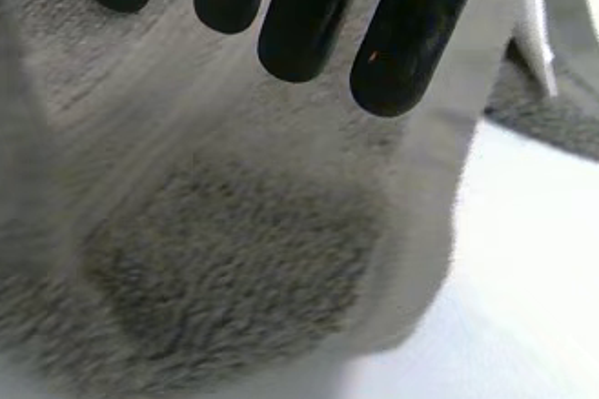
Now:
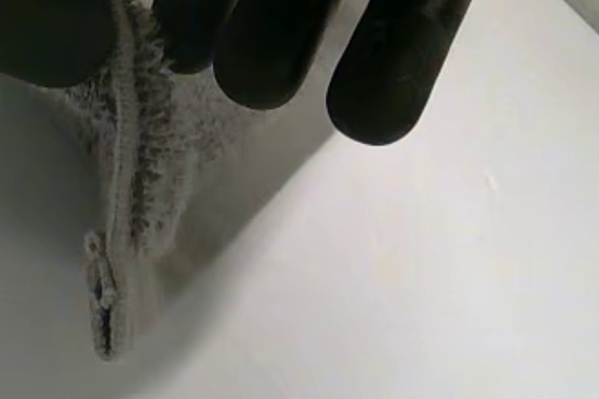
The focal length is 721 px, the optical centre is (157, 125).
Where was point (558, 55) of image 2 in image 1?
out of view
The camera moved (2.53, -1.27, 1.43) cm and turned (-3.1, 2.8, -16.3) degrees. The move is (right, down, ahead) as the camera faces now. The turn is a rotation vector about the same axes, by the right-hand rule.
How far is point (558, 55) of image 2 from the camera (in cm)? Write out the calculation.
Same point in image 1: out of view, so can't triangulate
Estimated depth ≈ 49.4 cm
